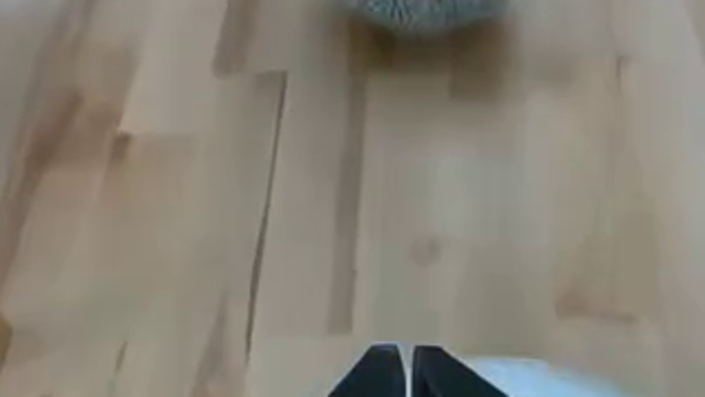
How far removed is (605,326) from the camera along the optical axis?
300 mm

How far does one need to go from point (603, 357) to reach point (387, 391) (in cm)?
23.3

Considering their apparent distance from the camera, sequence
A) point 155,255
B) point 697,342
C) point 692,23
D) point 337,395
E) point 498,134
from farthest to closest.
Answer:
1. point 692,23
2. point 498,134
3. point 155,255
4. point 697,342
5. point 337,395

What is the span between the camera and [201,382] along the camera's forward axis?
0.29 metres

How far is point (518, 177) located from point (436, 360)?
0.856ft

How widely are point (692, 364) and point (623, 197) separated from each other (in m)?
0.09

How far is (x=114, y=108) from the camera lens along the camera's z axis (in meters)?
0.39

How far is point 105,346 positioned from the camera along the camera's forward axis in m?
0.30

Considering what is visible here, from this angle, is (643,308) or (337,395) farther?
(643,308)

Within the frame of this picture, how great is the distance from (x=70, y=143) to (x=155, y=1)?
11.1 centimetres

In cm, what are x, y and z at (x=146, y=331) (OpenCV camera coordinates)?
(-9.0, 5.8, 30.9)

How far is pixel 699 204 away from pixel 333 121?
0.18m

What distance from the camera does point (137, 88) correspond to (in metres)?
0.39

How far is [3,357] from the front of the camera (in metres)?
0.30

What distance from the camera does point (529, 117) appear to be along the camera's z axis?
0.37m

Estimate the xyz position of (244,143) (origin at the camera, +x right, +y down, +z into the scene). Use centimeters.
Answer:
(-5.5, -2.7, 36.8)

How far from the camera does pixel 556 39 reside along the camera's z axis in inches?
15.81

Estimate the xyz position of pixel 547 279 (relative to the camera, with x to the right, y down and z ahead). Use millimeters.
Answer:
(85, 36, 315)

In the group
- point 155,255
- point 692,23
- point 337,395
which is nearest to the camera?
point 337,395

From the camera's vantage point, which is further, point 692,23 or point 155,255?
point 692,23

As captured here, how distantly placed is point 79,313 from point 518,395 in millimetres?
192

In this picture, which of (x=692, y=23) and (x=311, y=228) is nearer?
(x=311, y=228)

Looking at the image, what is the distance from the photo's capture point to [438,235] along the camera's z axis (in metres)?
0.33
